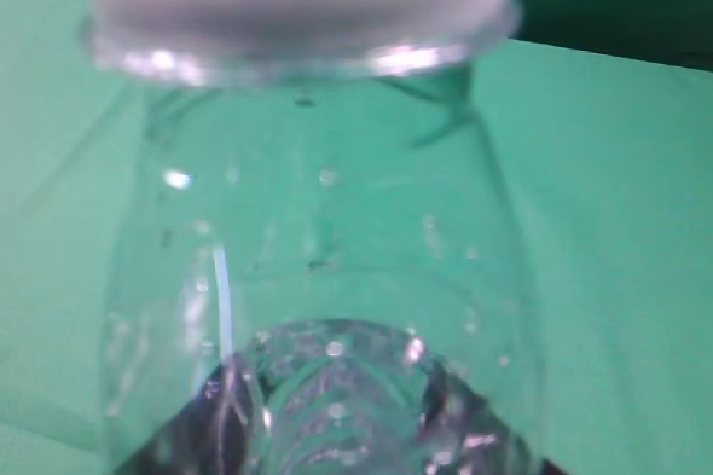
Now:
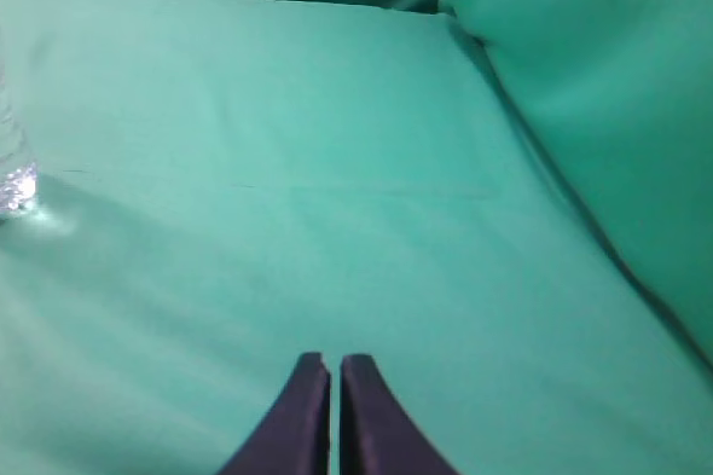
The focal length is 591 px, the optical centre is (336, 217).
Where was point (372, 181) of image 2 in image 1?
out of view
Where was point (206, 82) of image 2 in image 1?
[579, 301]
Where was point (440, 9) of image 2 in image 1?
out of view
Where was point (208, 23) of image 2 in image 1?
[567, 135]
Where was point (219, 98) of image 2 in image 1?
[607, 351]
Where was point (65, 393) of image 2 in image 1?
out of view
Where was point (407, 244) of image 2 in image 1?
out of view
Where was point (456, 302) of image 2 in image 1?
out of view
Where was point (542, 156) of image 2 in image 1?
out of view
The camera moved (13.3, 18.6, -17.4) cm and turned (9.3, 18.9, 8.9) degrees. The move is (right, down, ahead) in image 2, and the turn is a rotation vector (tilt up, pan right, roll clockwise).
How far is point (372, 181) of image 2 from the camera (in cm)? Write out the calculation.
Same point in image 1: out of view, so can't triangulate
Depth by eye ≈ 39.4 cm
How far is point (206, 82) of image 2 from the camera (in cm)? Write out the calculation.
Same point in image 1: (579, 301)
Lens distortion: small
Corrected for the turn = (579, 301) rotated by (-9.3, -18.9, -8.9) degrees = (393, 369)
Shift in y = 369 - 82 = 287 px
Pixels from centre = 369 - 217 = 152 px
Depth = (focal length * move down - pixels from centre * move ahead) / shift = (591 * 18.6 - 152 * (-17.4)) / 287 = (10992.6 - (-2644.8)) / 287 = 13637.4 / 287 = 47.5 cm
